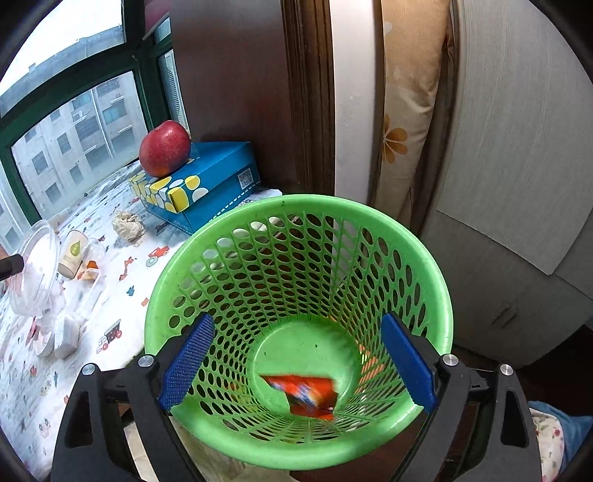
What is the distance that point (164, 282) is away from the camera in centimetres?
19.5

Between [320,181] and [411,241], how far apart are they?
0.203 m

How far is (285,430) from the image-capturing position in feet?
0.553

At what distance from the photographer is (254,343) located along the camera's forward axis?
1.215ft

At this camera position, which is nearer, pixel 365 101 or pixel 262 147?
pixel 262 147

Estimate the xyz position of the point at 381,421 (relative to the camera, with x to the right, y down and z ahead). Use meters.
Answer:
(0.053, 0.106, 0.107)

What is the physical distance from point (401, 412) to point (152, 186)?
389 mm

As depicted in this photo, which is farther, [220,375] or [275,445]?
[220,375]

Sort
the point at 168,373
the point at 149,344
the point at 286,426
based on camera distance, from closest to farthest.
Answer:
the point at 168,373, the point at 149,344, the point at 286,426

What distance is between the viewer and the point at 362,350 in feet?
1.112

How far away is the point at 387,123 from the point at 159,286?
0.559 m

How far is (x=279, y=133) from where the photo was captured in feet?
0.974

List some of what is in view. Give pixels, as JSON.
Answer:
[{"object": "orange foil snack wrapper", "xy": [304, 393]}]

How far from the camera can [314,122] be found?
0.944 ft

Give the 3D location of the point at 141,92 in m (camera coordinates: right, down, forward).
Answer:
(-0.583, -0.607, 0.550)

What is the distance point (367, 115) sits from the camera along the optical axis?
18.20 inches

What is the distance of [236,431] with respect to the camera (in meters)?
0.122

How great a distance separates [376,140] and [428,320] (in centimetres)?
53.5
